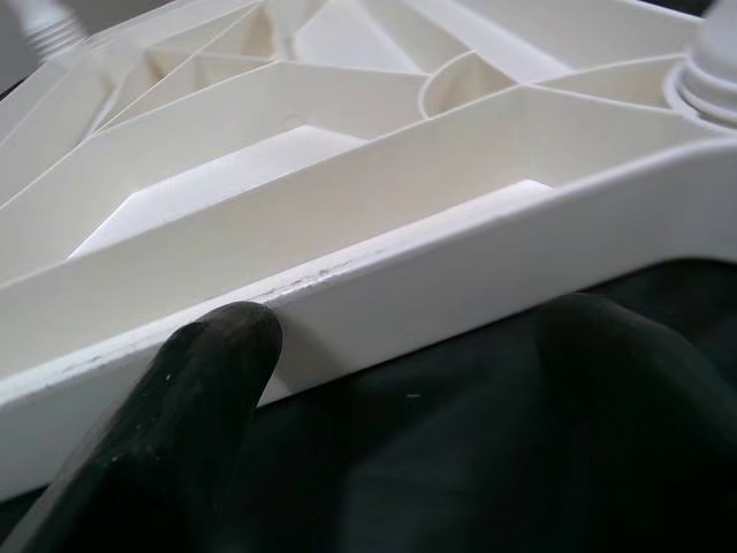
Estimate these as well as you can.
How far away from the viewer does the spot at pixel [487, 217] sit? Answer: about 8.9cm
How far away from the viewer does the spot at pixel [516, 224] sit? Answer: about 9.0cm
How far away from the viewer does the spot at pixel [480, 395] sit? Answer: about 10.4cm
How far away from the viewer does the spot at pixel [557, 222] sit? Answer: about 9.2cm
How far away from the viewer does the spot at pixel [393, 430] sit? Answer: about 10.7cm
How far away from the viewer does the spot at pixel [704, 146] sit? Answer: about 8.6cm
